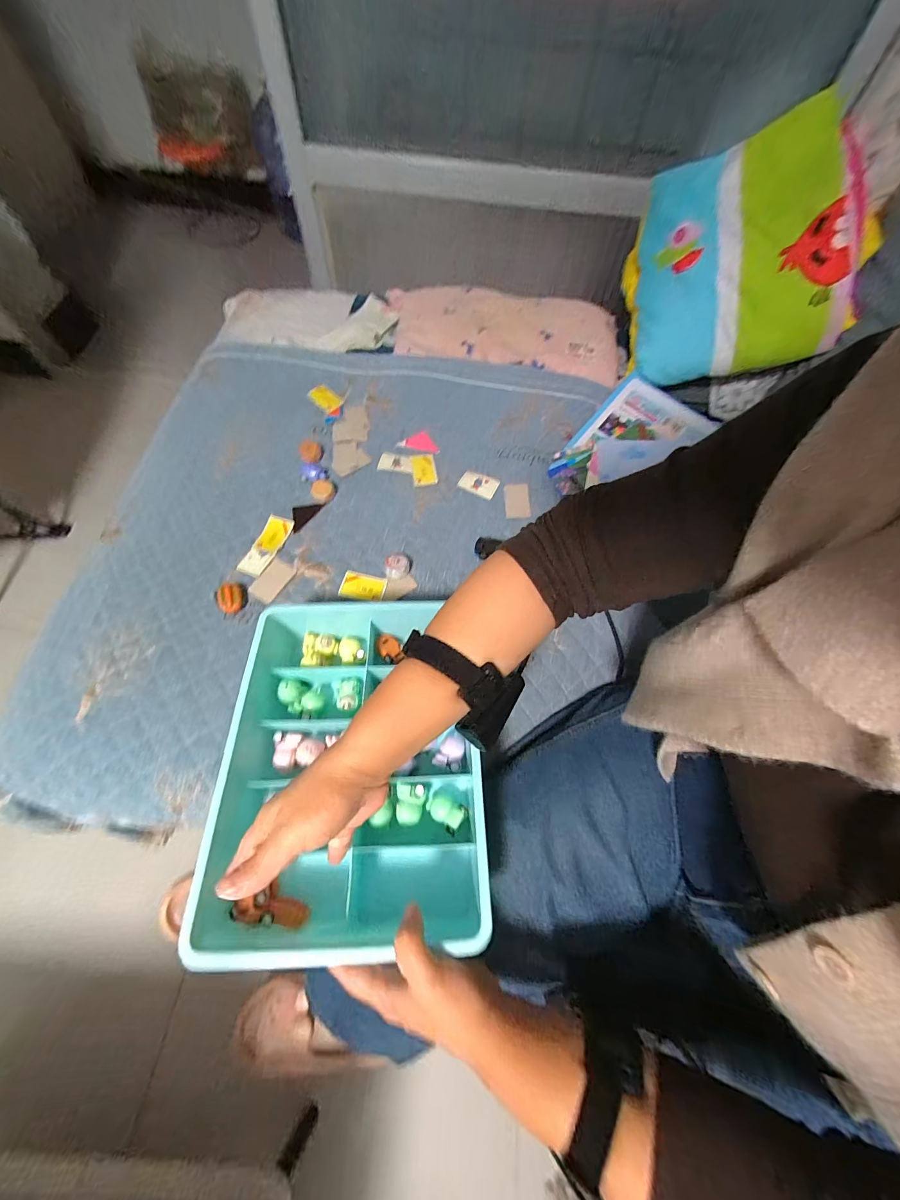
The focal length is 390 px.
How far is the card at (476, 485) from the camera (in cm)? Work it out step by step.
Endpoints: (461, 476), (496, 492)
Physical size ≈ 6.0 cm
Apparent size = √((496 - 461)² + (492 - 476)²) = 38 px
Depth = focal length · physical size / apparent size = 390 · 6.0 / 38 = 61.6 cm
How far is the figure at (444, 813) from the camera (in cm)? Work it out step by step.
Endpoints: (429, 797), (463, 824)
Physical size ≈ 4.4 cm
Apparent size = √((463 - 429)² + (824 - 797)²) = 43 px
Depth = focal length · physical size / apparent size = 390 · 4.4 / 43 = 39.9 cm
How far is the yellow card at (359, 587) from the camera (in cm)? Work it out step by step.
Endpoints: (340, 583), (385, 592)
Physical size ≈ 6.1 cm
Apparent size = √((385 - 340)² + (592 - 583)²) = 46 px
Depth = focal length · physical size / apparent size = 390 · 6.1 / 46 = 51.7 cm
